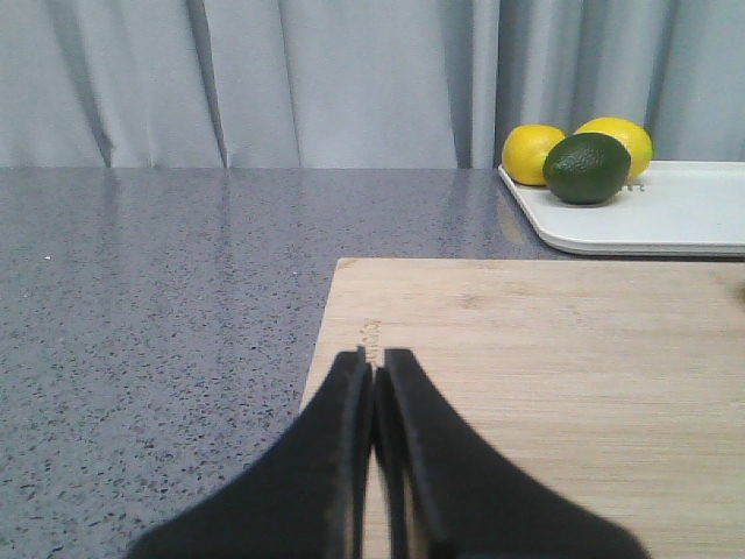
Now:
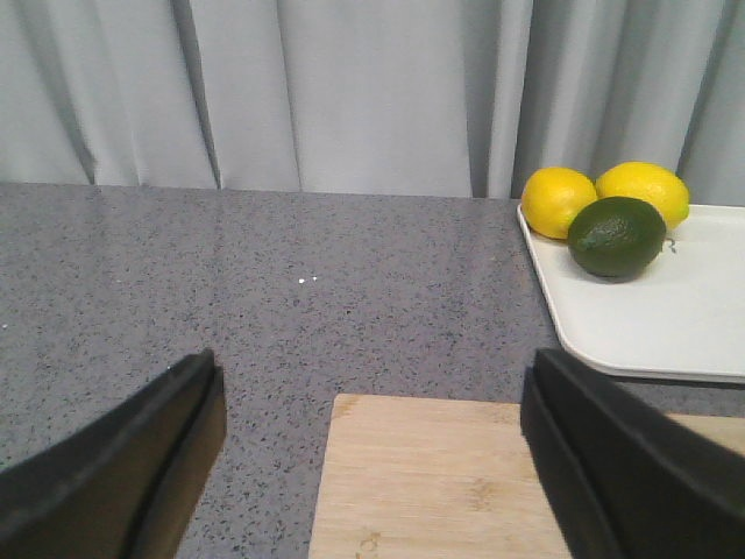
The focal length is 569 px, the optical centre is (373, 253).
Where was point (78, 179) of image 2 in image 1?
[96, 163]
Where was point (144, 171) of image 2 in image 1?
[157, 154]
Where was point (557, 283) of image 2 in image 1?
[536, 206]
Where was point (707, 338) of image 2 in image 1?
[672, 232]
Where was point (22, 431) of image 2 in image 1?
[54, 296]
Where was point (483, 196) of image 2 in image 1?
[469, 167]
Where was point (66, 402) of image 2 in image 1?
[94, 280]
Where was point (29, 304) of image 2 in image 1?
[56, 232]
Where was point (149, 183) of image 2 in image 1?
[161, 164]
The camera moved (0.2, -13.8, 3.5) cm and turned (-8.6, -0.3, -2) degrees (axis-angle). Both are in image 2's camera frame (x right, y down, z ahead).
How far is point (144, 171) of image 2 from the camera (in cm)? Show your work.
In image 1: (157, 154)
Lens distortion: small
With the camera's turn undone = (157, 154) rotated by (8.6, 0.3, 2) degrees = (157, 55)
Disparity in y = 55 - 171 = -116 px
Pixels from centre = 55 - 253 = -198 px
Depth = (focal length * move down - pixels from centre * move ahead) / disparity = (569 * (-13.8) - (-198) * 3.5) / (-116) = (-7852.2 - (-693)) / (-116) = -7159.2 / (-116) = 61.7 cm
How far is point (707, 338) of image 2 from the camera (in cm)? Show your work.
In image 1: (672, 232)
Lens distortion: small
With the camera's turn undone = (672, 232) rotated by (8.6, 0.3, 2) degrees = (683, 156)
Disparity in y = 156 - 338 = -182 px
Pixels from centre = 156 - 253 = -97 px
Depth = (focal length * move down - pixels from centre * move ahead) / disparity = (569 * (-13.8) - (-97) * 3.5) / (-182) = (-7852.2 - (-339.5)) / (-182) = -7512.7 / (-182) = 41.3 cm
